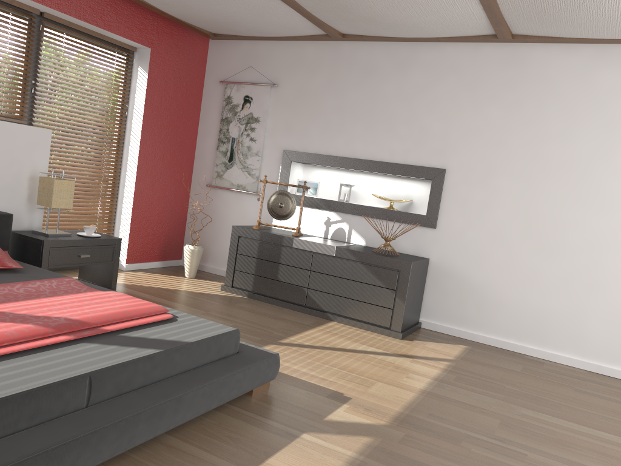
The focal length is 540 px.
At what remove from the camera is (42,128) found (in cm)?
406

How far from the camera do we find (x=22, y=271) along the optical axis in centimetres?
323

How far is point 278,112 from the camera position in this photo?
529 cm

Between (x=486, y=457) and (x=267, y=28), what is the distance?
3.72m

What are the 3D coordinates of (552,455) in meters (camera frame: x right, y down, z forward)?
(1.12, 1.03, 2.50)

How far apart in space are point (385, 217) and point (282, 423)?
8.77ft

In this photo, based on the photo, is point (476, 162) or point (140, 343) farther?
point (476, 162)

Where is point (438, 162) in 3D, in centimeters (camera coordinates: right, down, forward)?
(109, -59, 456)

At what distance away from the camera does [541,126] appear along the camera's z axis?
13.8 feet

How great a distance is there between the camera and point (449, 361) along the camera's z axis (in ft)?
12.3

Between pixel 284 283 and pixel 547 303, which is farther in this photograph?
pixel 284 283

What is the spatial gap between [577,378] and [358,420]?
208cm

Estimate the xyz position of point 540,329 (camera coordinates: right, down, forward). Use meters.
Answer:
(1.80, 0.75, 4.21)

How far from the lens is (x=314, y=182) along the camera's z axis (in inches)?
208

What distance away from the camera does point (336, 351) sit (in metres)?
3.61

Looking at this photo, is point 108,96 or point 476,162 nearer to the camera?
point 476,162

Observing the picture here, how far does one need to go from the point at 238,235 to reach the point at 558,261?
267cm

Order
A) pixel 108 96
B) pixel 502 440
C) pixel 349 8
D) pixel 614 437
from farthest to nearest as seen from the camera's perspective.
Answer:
pixel 108 96
pixel 349 8
pixel 614 437
pixel 502 440

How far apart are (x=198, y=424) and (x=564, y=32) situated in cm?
341

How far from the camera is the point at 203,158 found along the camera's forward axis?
5.72m

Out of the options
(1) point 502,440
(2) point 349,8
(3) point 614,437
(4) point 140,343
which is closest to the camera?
(4) point 140,343

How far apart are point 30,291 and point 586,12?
3.47m

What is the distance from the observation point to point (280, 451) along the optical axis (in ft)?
7.12
